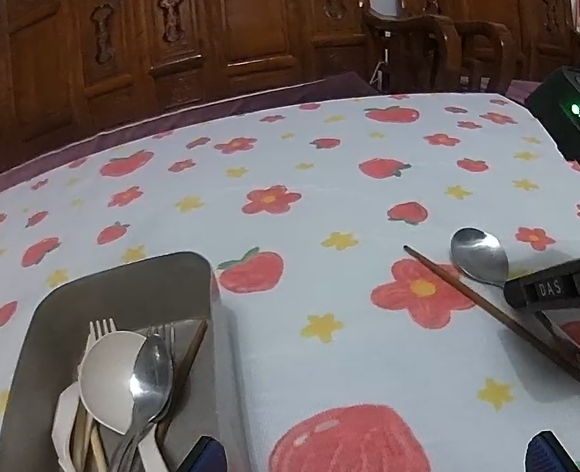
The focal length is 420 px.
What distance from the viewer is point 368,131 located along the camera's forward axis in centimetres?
53.2

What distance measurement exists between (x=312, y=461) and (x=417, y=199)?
0.26 m

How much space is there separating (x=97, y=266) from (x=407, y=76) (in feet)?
2.72

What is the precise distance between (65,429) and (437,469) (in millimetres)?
195

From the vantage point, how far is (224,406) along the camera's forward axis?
0.556 feet

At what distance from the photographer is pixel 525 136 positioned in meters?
0.50

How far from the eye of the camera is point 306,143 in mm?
515

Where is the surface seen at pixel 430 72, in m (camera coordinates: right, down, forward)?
(0.277, -0.363, 0.818)

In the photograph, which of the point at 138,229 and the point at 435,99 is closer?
the point at 138,229

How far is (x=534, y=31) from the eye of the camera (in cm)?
121.9

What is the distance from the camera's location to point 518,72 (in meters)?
1.26

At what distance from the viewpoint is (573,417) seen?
0.17 meters

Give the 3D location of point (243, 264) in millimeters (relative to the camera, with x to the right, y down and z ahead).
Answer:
(-36, 21, 323)

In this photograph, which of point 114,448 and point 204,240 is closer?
point 114,448

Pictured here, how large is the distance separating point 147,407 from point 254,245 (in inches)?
6.65

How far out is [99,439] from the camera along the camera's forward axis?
0.20m

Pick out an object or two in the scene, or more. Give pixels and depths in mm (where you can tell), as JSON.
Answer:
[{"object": "white cloth", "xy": [351, 284], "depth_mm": 286}, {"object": "spoon", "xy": [479, 255], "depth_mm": 272}, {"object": "steel tray", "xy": [233, 408]}]

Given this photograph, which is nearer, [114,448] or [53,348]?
[114,448]
